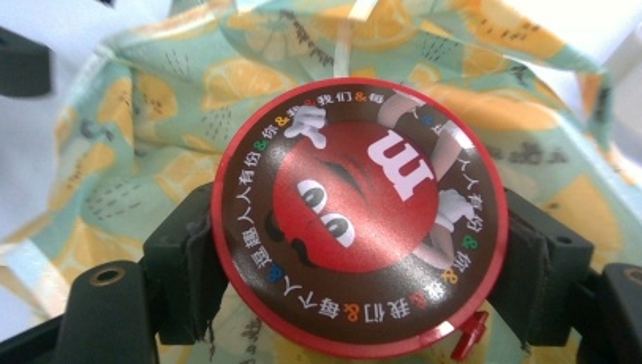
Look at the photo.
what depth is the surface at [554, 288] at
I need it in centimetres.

~6.6 cm

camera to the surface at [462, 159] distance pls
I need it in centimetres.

~7.7 cm

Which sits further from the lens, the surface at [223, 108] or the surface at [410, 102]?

the surface at [223, 108]

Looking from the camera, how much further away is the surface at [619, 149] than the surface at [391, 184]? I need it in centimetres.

~9.9 cm

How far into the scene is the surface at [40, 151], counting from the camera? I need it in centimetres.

~20.4 cm

